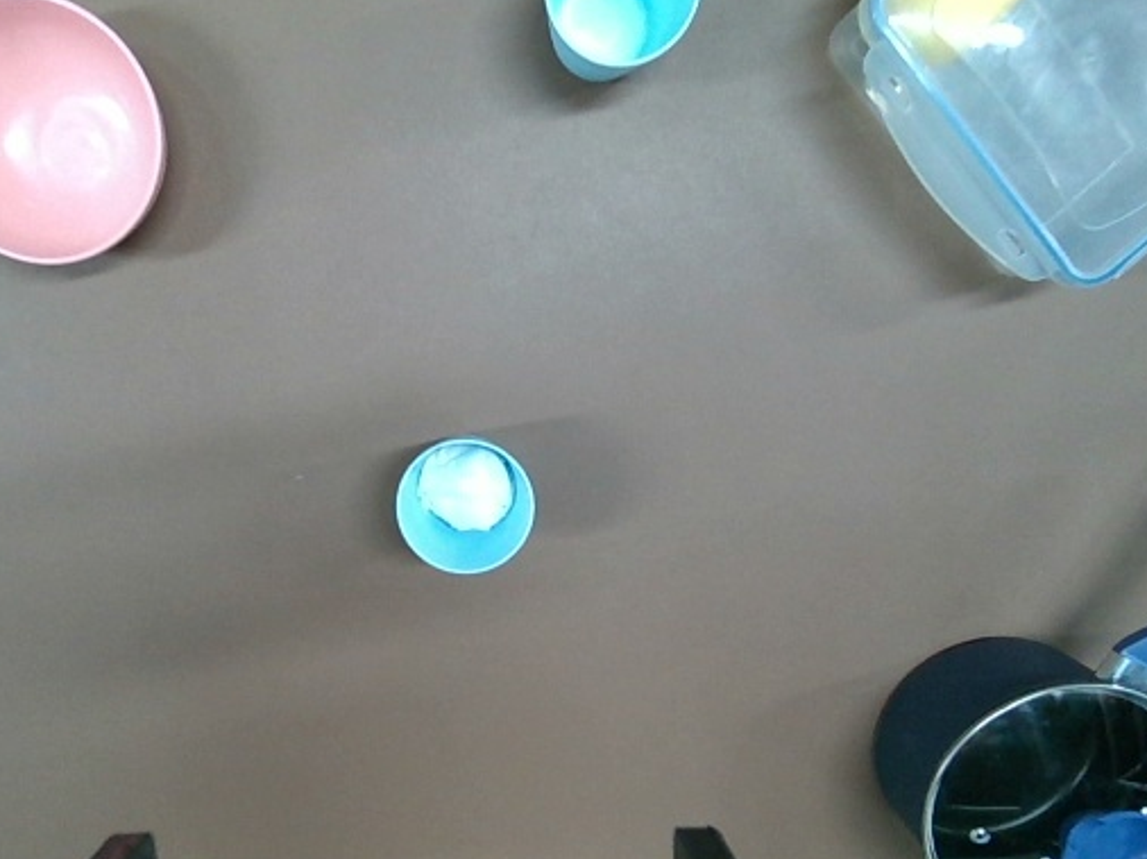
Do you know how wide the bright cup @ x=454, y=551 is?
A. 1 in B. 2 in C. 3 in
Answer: C
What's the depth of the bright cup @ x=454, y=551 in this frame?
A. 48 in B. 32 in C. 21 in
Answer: C
